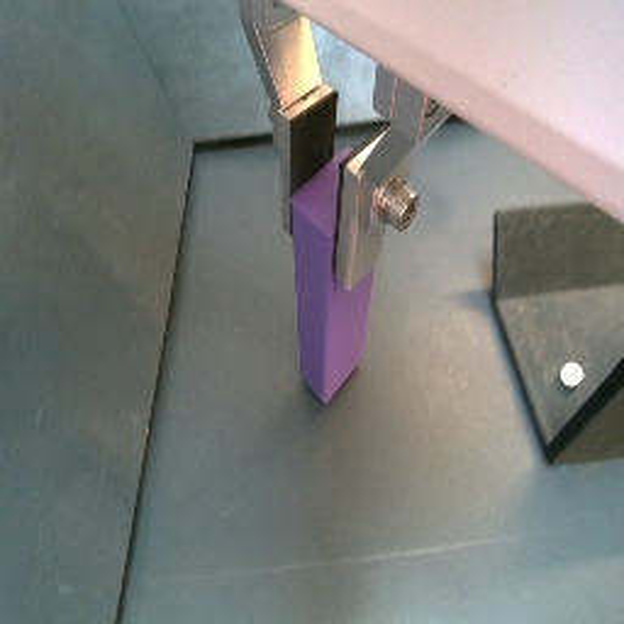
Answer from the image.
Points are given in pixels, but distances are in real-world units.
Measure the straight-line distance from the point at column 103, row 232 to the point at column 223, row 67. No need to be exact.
16 cm
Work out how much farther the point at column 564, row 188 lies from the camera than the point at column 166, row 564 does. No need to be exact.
10 cm
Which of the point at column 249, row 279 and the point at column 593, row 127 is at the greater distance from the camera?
The point at column 249, row 279
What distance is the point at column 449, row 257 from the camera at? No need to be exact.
26 cm
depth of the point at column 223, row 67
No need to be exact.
32 cm
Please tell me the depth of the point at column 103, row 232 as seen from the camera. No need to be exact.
23 cm
